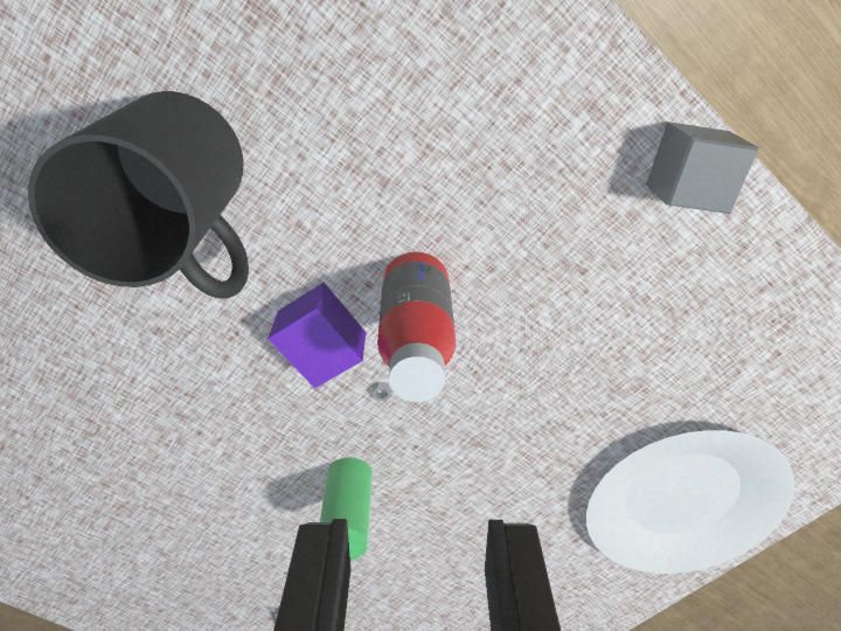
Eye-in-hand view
In the left-right direction, the nut seen at (381, 395) is displaced from the claw by 29 mm to the left.
In the left-right direction, the surface at (632, 238) is displaced from the claw by 142 mm to the right.
In the left-right direction, the mug seen at (134, 201) is displaced from the claw by 173 mm to the left.
In the left-right direction, the block seen at (318, 335) is displaced from the claw by 66 mm to the left.
